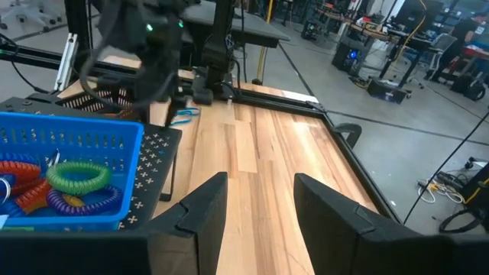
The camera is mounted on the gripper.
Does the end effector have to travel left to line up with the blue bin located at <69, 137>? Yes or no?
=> Yes
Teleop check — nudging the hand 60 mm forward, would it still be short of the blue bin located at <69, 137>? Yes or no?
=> Yes
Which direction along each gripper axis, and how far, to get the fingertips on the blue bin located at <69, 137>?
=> Left: 169 mm, down: 22 mm, forward: 115 mm
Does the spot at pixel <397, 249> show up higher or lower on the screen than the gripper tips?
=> Lower
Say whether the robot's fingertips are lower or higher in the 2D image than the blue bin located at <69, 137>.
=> Lower
